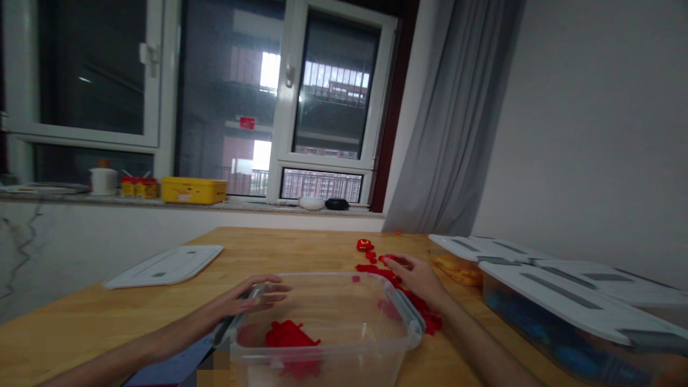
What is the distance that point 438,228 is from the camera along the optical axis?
106.0 centimetres

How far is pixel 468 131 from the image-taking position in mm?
938

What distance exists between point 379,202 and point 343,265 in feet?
1.770

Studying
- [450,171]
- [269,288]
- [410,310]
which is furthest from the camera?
[450,171]

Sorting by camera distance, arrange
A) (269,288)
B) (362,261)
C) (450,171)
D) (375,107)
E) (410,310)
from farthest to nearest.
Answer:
(375,107), (450,171), (362,261), (269,288), (410,310)

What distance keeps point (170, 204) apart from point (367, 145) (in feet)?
3.594

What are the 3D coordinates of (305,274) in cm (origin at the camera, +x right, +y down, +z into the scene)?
(-12.8, 31.1, 50.0)

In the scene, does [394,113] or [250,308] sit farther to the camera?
[394,113]

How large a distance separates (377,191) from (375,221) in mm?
231

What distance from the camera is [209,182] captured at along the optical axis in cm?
82.6

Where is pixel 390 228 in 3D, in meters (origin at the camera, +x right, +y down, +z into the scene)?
(0.249, 0.275, 1.041)

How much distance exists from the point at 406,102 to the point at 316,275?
45.64 inches

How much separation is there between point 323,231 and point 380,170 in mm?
568

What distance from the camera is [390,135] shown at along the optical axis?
0.978 meters

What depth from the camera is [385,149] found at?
99.6cm

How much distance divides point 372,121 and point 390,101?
0.163m

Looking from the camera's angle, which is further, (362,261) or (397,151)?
(397,151)

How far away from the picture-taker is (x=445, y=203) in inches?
39.81

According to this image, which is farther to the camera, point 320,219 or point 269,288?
point 320,219

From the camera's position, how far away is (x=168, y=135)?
874 mm

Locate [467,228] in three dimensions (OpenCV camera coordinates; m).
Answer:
(0.717, 0.275, 1.044)

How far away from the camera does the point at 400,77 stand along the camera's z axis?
952 millimetres

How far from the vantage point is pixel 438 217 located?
1033mm
